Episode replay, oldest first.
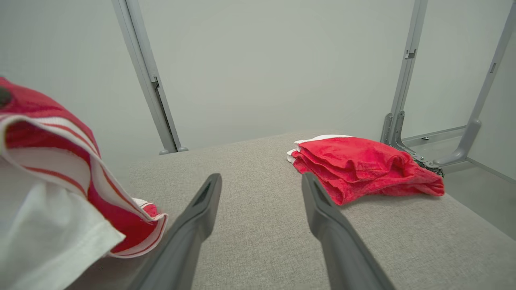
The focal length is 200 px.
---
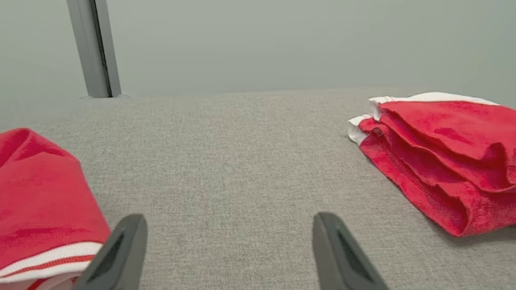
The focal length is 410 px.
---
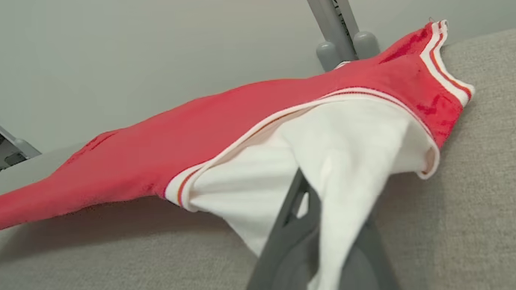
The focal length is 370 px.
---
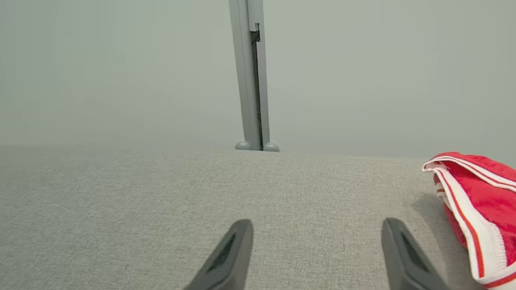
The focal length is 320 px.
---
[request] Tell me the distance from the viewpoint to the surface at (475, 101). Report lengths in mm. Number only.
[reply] 656
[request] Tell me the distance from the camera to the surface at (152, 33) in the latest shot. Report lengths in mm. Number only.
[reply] 751
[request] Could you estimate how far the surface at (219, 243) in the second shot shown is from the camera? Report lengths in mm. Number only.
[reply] 243
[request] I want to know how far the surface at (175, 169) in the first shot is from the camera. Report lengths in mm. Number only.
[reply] 383
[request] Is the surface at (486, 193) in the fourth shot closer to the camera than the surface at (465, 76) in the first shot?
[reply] yes
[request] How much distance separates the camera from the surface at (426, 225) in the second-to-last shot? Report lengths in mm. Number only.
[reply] 171
